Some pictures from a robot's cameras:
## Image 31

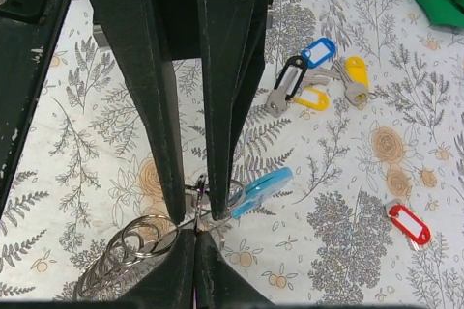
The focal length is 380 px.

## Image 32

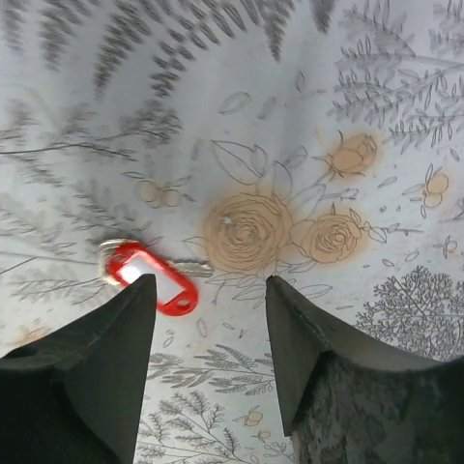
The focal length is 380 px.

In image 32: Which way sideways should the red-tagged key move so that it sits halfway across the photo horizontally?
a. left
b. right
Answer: b.
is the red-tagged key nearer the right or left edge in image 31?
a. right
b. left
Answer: a.
